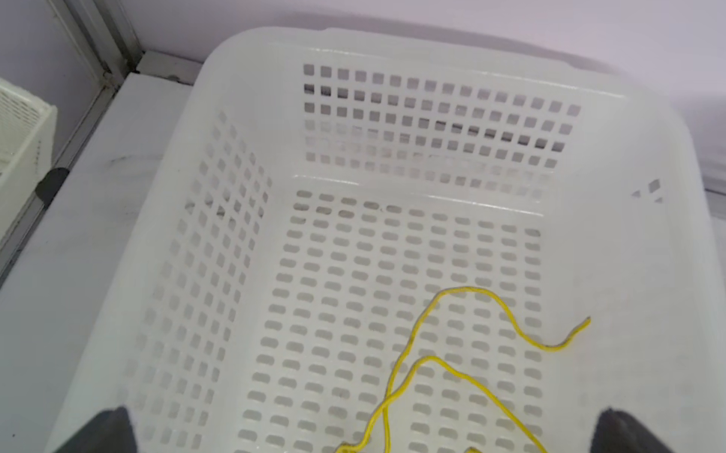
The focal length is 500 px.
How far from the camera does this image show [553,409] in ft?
1.00

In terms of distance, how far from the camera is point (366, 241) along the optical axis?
0.34 m

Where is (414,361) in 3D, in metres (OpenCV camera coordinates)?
(0.030, 0.073, 0.315)

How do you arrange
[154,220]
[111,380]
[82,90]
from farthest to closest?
[82,90] → [154,220] → [111,380]

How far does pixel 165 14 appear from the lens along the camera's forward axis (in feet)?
1.26

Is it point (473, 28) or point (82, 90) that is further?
point (82, 90)

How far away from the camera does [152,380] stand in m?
0.24

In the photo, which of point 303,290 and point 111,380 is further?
point 303,290

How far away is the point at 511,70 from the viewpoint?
0.902 ft

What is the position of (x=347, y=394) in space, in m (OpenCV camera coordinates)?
(-0.009, 0.089, 0.311)

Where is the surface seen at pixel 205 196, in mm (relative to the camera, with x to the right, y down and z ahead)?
(-83, -16, 267)

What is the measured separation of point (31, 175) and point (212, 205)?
0.372 ft

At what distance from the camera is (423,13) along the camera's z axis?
315 mm

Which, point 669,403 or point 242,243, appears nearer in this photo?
point 669,403

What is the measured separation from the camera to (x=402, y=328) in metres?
0.32

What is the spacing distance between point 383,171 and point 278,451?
168 mm

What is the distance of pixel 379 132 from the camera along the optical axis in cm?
32.1

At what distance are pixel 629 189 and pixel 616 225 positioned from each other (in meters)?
0.02

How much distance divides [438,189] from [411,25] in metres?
0.10

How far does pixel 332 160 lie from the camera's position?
1.134 feet

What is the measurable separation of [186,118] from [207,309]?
0.10m

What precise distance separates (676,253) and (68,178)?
0.38 metres

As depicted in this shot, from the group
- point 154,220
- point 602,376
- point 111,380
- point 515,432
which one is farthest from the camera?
point 515,432
